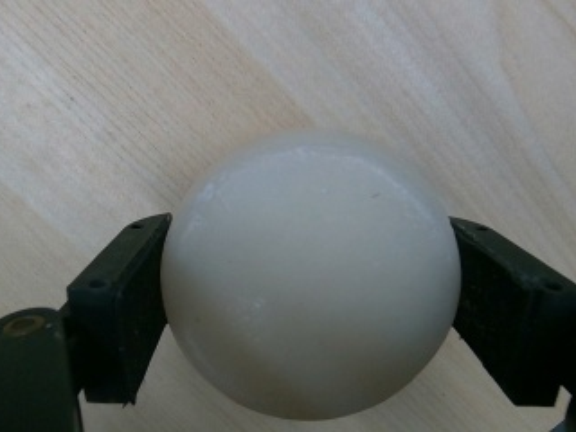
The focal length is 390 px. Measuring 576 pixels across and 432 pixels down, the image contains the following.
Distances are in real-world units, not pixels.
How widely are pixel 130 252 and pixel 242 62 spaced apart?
0.070m

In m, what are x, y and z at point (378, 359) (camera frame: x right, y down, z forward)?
(0.018, 0.029, 0.080)

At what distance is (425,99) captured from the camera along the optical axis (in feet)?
0.403

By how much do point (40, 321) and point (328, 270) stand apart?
5.1cm

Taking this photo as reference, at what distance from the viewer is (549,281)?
0.070 meters

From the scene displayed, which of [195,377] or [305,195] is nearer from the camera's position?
[305,195]

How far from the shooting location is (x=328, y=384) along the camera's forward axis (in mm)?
81

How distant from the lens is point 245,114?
119 mm

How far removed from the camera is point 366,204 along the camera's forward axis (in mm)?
75

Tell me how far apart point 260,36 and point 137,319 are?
87 millimetres

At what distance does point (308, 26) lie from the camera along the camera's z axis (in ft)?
0.381

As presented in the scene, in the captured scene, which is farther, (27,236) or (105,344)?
(27,236)

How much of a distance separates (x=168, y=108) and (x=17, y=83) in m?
0.045

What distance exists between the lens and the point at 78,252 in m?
0.122

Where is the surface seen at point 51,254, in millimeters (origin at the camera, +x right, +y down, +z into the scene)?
(-76, 12, 121)

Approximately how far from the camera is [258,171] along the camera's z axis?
75 mm

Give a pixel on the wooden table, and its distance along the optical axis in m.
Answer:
(24, 108), 0.113 m
